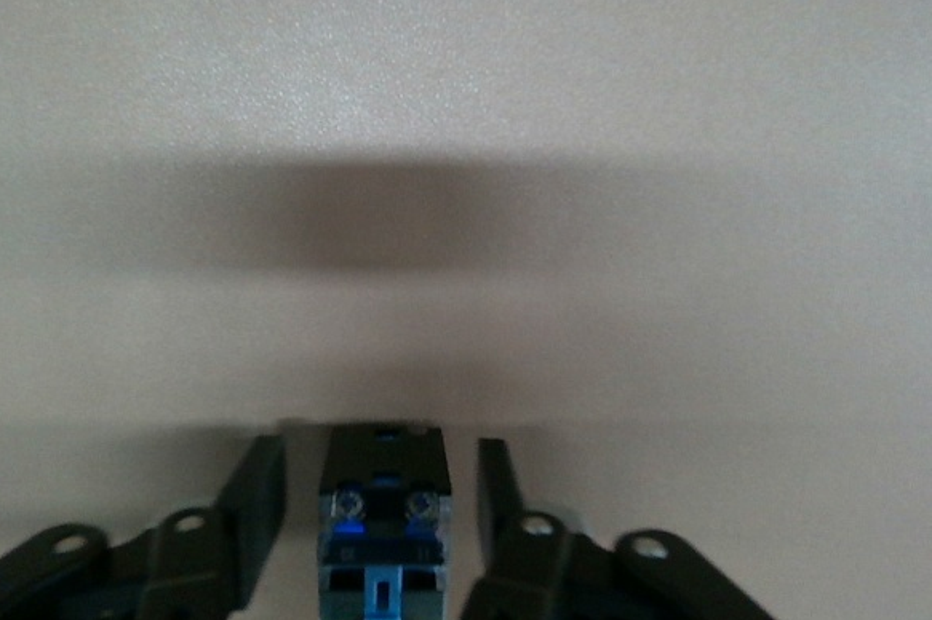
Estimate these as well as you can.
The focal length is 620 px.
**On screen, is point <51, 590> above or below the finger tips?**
Point <51, 590> appears below the finger tips in the photo.

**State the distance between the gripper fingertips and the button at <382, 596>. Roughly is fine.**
The fingertips are 0.03 m from the button at <382, 596>.

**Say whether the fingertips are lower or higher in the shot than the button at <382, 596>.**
In the shot, the fingertips appear higher than the button at <382, 596>.

